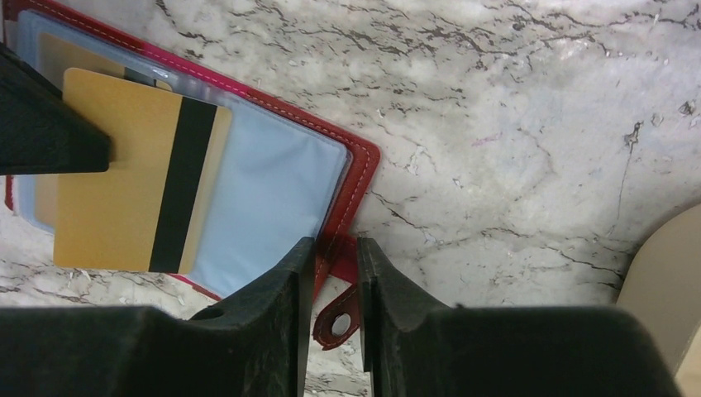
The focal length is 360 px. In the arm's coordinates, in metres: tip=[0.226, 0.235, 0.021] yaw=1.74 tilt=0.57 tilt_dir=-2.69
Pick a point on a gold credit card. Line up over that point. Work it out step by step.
Gold credit card: pixel (132, 208)
Going straight down, the gripper lands at: (339, 239)
Offset right in the picture ~ -0.082 m
Offset up in the picture ~ 0.016 m
Picture right, in the arm's axes = (cos(yaw), sin(yaw)) = (cos(1.74), sin(1.74)) = (-0.168, 0.986)
Picture up, in the arm's axes = (-sin(yaw), cos(yaw)) = (-0.986, -0.168)
Move = offset right * picture right + offset up * picture up = -0.082 * (-0.168, 0.986) + 0.016 * (-0.986, -0.168) = (-0.002, -0.084) m
Goal = tip + move = (0.226, 0.235) + (-0.002, -0.084) = (0.224, 0.151) m
Length of the move = sqrt((-0.002)**2 + (-0.084)**2) = 0.084 m
Lined up already (within 0.02 m)? 0.084 >= 0.02, so no
